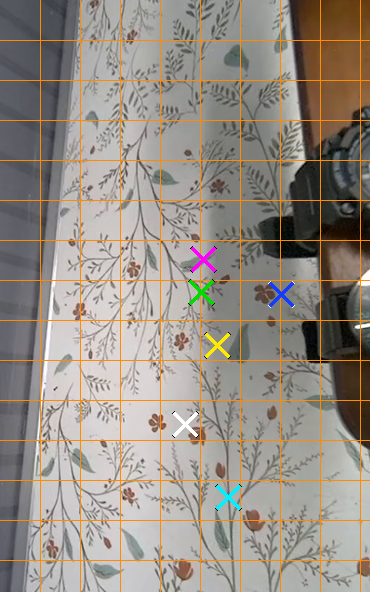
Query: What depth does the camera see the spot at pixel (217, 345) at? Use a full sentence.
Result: The estimated depth of the spot at pixel (217, 345) from the camera is 403 millimeters.
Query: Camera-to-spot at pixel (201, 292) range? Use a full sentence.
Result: Relative to the camera, the spot at pixel (201, 292) sits at a depth of 422 millimeters.
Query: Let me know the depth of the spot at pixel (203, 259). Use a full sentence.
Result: The photo places the spot at pixel (203, 259) at a depth of 427 millimeters.
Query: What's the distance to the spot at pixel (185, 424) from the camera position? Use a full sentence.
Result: The camera is separated from the spot at pixel (185, 424) by 405 millimeters.
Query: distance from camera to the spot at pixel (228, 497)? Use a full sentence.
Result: From the lens, the spot at pixel (228, 497) is about 373 millimeters away.
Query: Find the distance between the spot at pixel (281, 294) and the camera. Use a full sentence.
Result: From the viewpoint of this photo, the spot at pixel (281, 294) is 382 millimeters away.
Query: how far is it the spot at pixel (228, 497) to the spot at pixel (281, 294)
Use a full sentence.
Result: From the spot at pixel (228, 497) to the spot at pixel (281, 294) it is 160 millimeters.
